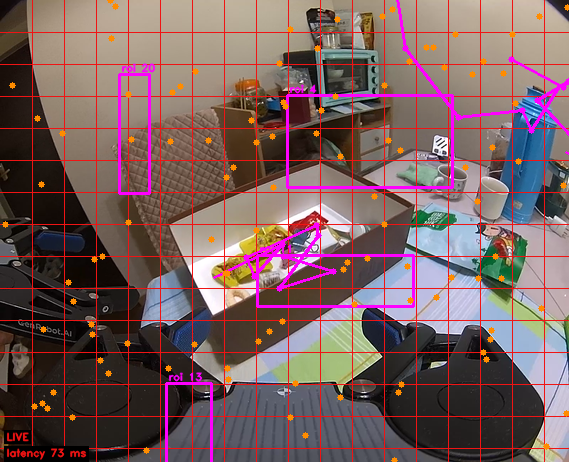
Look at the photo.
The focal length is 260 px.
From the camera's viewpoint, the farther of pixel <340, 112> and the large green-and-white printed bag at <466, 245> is pixel <340, 112>.
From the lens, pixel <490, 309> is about 33.8 centimetres away.
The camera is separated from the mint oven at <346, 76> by 113.4 centimetres.
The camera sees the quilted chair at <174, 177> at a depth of 94.1 centimetres.
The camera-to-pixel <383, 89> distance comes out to 123.3 centimetres.
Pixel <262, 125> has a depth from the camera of 101.5 centimetres.
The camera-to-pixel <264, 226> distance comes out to 56.0 centimetres.
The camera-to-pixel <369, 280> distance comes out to 42.1 centimetres.
